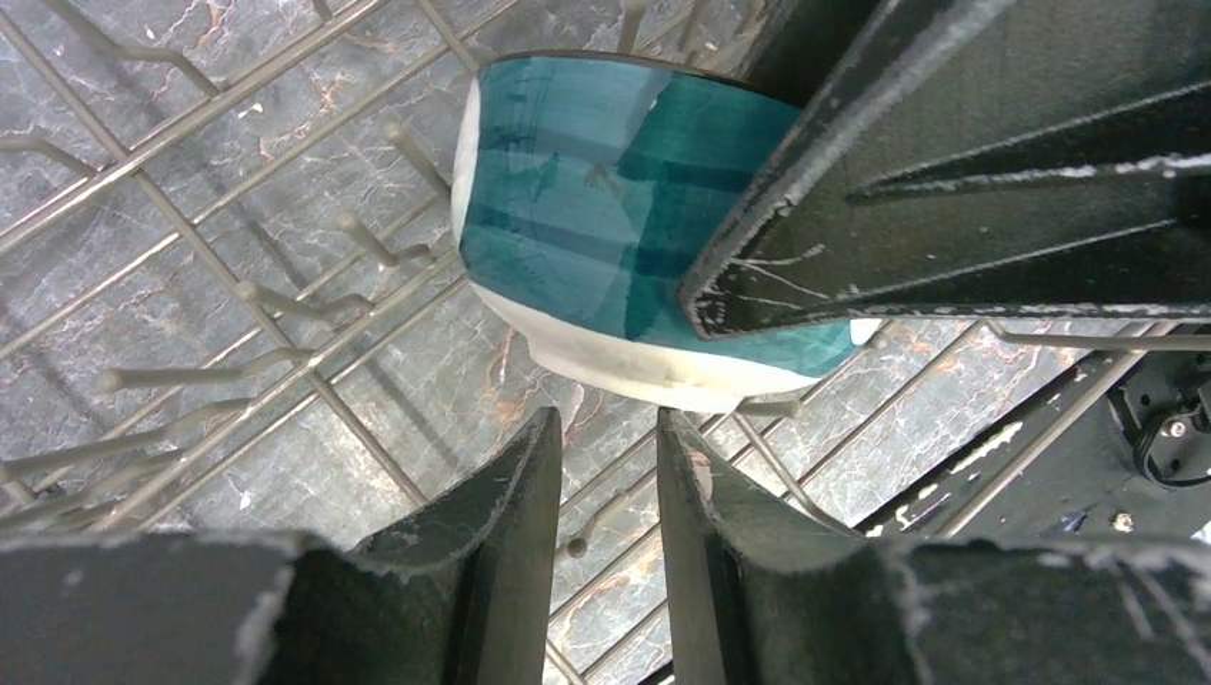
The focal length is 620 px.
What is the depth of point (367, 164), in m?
0.24
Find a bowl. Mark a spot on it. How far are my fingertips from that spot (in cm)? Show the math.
Where the fingertips would meet: at (607, 421), depth ≈ 14.9 cm
Bowl: at (586, 187), depth ≈ 11.2 cm
Forward = object depth - fingertip depth = 11.2 - 14.9 = -3.7 cm
Right of the fingertips ≈ -0.3 cm
Down from the fingertips ≈ -4.7 cm
Straight-line distance = √(forward² + right² + down²) = √((-3.7)² + (-0.3)² + (-4.7)²) = 6.0 cm
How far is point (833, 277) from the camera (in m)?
0.10
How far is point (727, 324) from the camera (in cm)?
10.8
